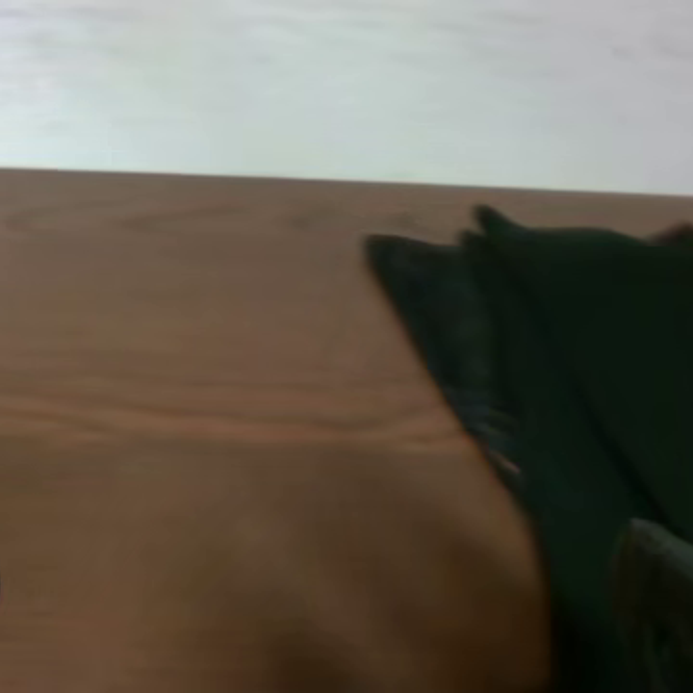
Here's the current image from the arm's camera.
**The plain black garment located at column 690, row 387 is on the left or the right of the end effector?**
right

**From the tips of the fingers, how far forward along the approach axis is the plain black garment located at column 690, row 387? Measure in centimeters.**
around 23.9 cm

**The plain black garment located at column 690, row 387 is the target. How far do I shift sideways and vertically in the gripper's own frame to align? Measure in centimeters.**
right by 22.0 cm and down by 9.7 cm

